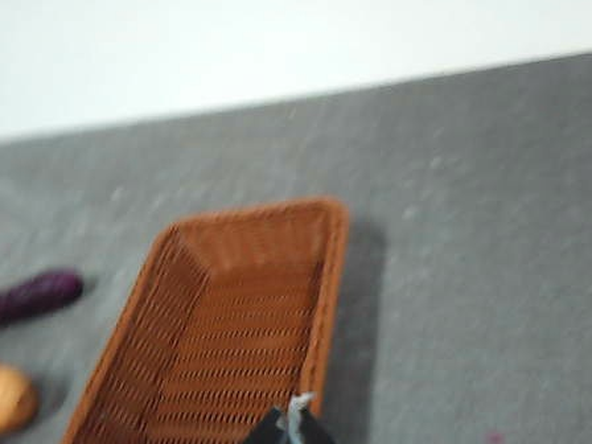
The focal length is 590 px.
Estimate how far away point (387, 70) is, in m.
0.757
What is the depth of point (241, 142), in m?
0.777
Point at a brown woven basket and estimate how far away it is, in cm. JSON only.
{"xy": [222, 333], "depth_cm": 53.9}
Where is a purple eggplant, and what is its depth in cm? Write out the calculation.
Pixel: (52, 290)
Edge pixels: (8, 288), (21, 319)
Span in the image = sqrt((21 - 8)^2 + (319 - 288)^2) = 34 px
Physical span: about 3.4 cm
Distance from the camera = focal length * physical span / span in the image = 590 * 3.4 / 34 = 59.0 cm
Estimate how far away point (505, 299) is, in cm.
48.1
